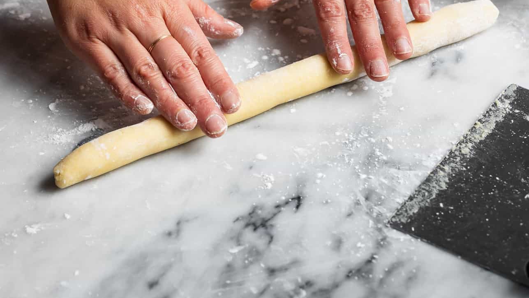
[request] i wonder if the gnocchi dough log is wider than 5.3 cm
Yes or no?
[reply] No
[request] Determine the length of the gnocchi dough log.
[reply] 34.0 cm
